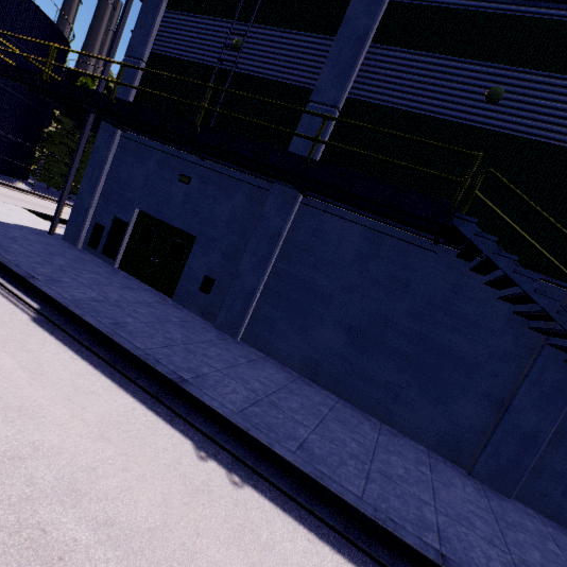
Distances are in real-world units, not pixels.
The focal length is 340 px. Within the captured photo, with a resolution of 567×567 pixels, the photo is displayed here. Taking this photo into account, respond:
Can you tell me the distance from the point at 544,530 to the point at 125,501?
8.46 m

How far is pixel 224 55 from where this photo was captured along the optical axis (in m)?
11.8

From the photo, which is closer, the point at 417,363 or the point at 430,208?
the point at 430,208

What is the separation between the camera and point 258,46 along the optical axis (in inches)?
449

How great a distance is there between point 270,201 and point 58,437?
823cm

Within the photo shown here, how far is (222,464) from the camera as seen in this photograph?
16.4ft

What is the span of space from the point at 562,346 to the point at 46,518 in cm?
903

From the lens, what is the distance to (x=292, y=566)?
12.5ft

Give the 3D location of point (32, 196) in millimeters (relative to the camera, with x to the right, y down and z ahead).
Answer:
(-17457, -5933, 23256)

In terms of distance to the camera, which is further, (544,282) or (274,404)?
(544,282)

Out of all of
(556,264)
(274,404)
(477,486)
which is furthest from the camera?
(477,486)

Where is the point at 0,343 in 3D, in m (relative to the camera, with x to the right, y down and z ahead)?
(-4.78, 1.02, 5.48)

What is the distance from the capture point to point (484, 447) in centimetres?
811

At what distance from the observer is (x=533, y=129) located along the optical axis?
8.59 meters

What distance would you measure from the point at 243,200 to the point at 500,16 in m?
7.99

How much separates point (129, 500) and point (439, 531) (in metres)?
4.81

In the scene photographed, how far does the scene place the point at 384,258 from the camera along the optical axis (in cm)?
947

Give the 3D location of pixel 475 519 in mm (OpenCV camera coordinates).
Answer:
(3550, 4407, 6206)

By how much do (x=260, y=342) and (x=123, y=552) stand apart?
7.49 meters

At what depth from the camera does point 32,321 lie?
21.9 feet

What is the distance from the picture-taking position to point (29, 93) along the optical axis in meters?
26.5

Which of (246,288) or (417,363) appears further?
(246,288)

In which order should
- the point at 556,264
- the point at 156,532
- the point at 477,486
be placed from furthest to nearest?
the point at 477,486
the point at 556,264
the point at 156,532
